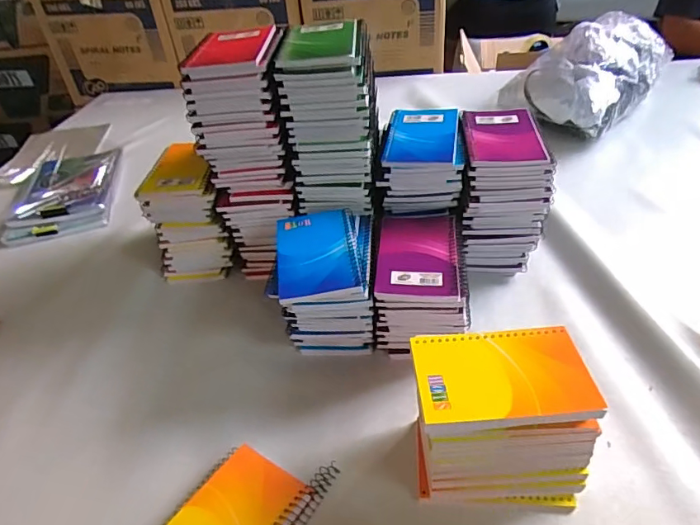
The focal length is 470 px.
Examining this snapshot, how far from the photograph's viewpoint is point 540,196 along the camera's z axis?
530 mm

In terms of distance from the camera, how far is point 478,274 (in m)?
0.63

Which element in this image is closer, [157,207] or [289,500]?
[289,500]

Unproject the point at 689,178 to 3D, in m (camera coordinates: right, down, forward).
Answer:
(0.547, -0.135, 0.754)

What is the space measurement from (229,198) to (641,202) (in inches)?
24.23

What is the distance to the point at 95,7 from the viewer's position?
1.21m

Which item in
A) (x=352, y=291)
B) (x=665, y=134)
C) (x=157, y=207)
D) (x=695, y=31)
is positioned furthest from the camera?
(x=695, y=31)

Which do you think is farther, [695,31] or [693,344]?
[695,31]

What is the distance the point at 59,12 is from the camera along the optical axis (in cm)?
122.7

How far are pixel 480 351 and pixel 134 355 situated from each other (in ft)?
1.28

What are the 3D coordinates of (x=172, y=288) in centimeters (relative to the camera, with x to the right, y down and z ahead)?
(-24.7, 3.6, 65.3)

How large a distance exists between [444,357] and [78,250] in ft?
2.06

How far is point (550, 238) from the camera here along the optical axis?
0.65m

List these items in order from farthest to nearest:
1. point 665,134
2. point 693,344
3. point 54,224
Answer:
1. point 665,134
2. point 54,224
3. point 693,344

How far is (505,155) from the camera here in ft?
1.70

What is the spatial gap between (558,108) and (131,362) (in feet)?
2.68

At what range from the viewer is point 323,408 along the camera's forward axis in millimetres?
508

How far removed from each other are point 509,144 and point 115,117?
99.8cm

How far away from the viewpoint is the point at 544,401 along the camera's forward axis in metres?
0.34

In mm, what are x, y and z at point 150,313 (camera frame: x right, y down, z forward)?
(-257, 66, 605)

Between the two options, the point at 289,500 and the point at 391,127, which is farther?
the point at 391,127

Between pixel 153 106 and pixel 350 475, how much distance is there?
1.09m

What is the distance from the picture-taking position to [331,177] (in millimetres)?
555
